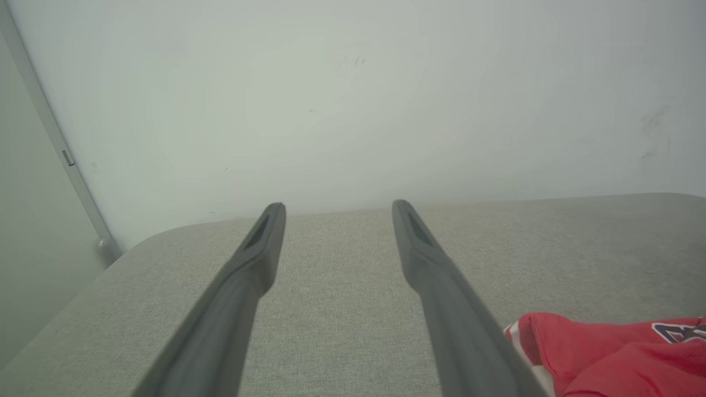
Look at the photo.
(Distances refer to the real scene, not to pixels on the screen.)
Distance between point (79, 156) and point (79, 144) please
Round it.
About 3 cm.
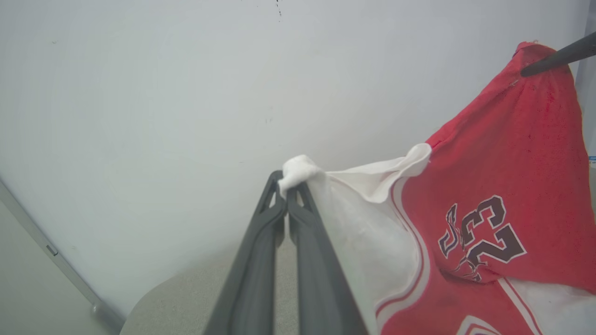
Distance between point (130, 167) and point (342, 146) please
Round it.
About 57 cm.
